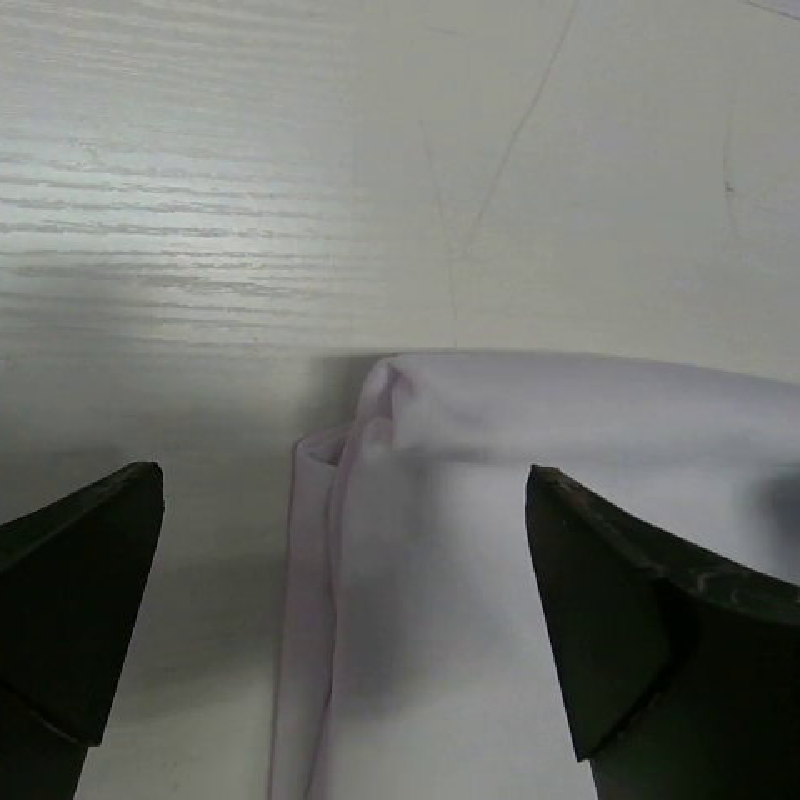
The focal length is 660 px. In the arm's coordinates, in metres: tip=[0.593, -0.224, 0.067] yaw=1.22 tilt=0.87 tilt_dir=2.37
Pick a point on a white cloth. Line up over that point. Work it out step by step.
White cloth: pixel (674, 437)
Spot straight below the gripper: (278, 447)
Error right in the picture ≈ 0.157 m
Error up in the picture ≈ -0.007 m
Picture right, in the arm's axes = (cos(yaw), sin(yaw)) = (cos(1.22), sin(1.22)) = (0.344, 0.939)
Picture up, in the arm's axes = (-sin(yaw), cos(yaw)) = (-0.939, 0.344)
Move = error right × picture right + error up × picture up = 0.157 × (0.344, 0.939) + (-0.007) × (-0.939, 0.344) = (0.061, 0.145) m
Goal = tip + move = (0.593, -0.224) + (0.061, 0.145) = (0.654, -0.079) m
Distance to move = √(0.061² + 0.145²) = 0.157 m
Lined up to begin with (within 0.02 m)? 0.157 ≥ 0.02, so no
